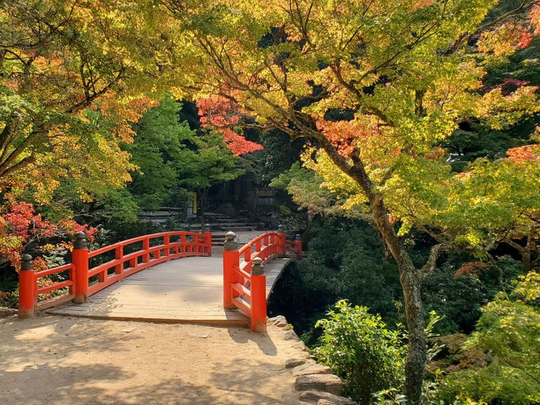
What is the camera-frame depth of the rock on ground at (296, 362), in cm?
489.5
